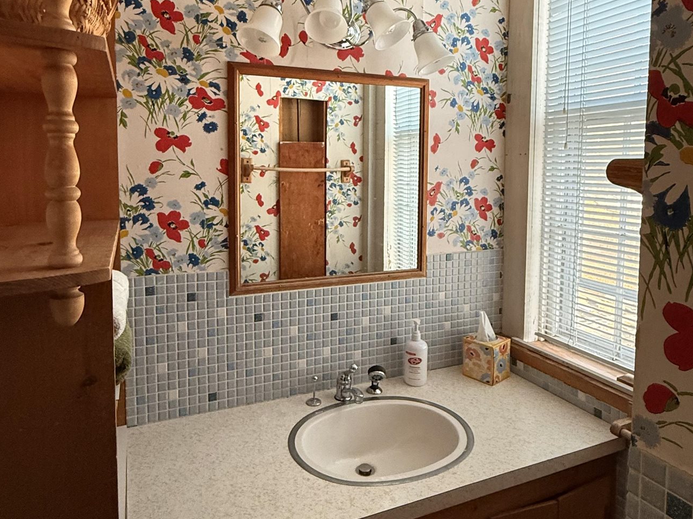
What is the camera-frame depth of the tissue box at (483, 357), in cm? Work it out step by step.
Edge pixels: (496, 337), (496, 384)
True size parallel to the image plane ≈ 15.5 cm
Apparent size = 384 − 337 = 47 px
Focal length ≈ 500 px
Depth = focal length × true size ÷ apparent size = 500 × 15.5 ÷ 47 = 164.9 cm
